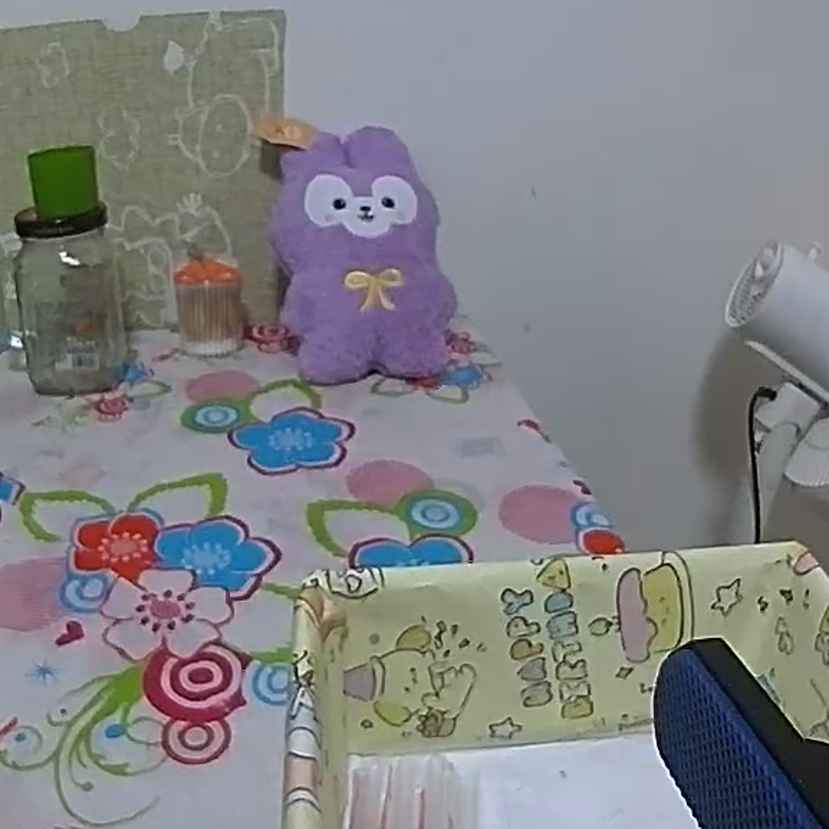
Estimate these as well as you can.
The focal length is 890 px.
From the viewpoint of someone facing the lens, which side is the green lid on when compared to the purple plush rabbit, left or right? right
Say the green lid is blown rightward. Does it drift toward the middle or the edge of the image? the middle
